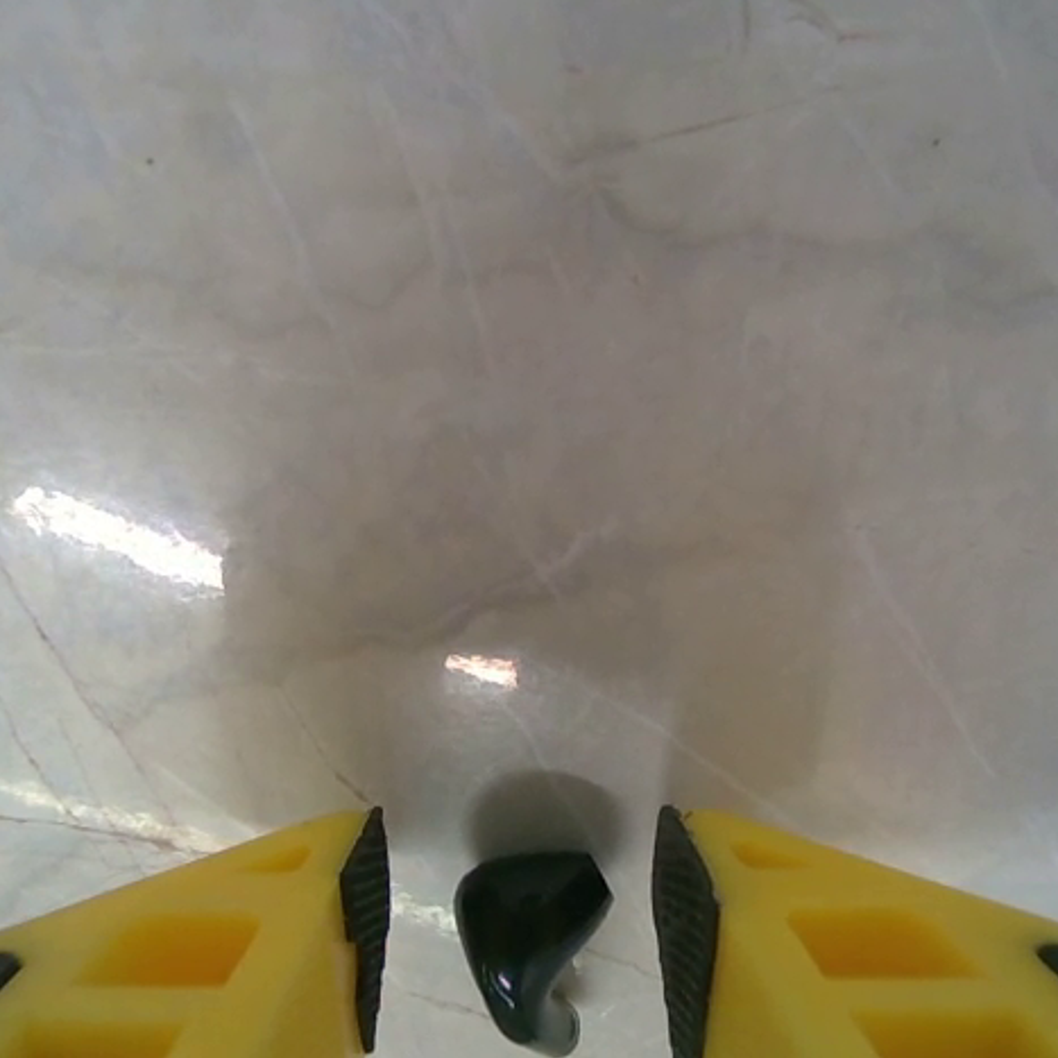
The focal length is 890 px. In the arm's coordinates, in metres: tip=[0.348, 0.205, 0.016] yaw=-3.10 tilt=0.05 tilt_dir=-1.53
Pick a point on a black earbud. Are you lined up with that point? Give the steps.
Black earbud: pixel (533, 939)
Where the gripper would land: (519, 842)
Offset right in the image ≈ 0.001 m
Offset up in the image ≈ -0.008 m
Image right, in the arm's axes = (cos(yaw), sin(yaw)) = (cos(-3.10), sin(-3.10)) = (-0.999, -0.042)
Image up, in the arm's axes = (-sin(yaw), cos(yaw)) = (0.042, -0.999)
Move = offset right · image right + offset up · image up = 0.001 · (-0.999, -0.042) + (-0.008) · (0.042, -0.999) = (-0.001, 0.008) m
Goal = tip + move = (0.348, 0.205) + (-0.001, 0.008) = (0.347, 0.213) m
Distance to move = √((-0.001)² + 0.008²) = 0.008 m
Lined up (within 0.02 m)? 0.008 < 0.02, so yes
